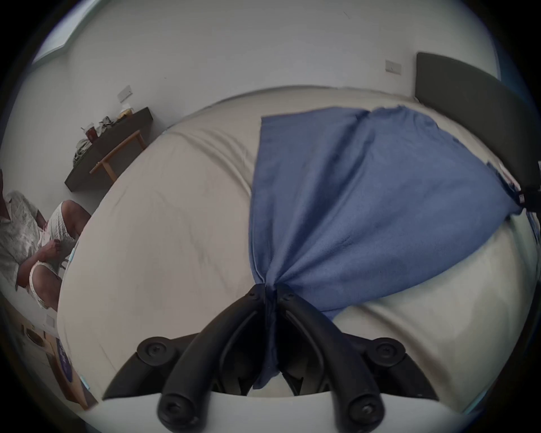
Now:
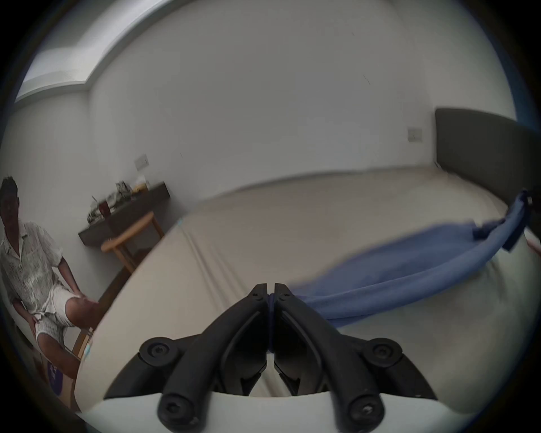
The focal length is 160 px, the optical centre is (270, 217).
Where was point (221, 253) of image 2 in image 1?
[204, 126]
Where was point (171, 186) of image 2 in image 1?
[155, 109]
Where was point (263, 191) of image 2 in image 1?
[244, 98]
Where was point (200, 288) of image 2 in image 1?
[184, 145]
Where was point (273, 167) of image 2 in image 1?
[254, 81]
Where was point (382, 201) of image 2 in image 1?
[351, 98]
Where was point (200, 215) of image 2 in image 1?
[183, 121]
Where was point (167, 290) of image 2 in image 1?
[154, 159]
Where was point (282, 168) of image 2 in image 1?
[262, 81]
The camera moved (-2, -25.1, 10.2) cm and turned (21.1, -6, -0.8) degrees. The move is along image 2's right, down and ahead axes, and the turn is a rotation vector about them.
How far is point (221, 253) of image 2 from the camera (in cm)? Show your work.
Same point in image 1: (204, 126)
Lens distortion: too large to triangulate
Depth by eye ~ 50.7 cm
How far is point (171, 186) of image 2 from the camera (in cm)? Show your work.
Same point in image 1: (155, 109)
Lens distortion: too large to triangulate
Depth by eye ~ 118.7 cm
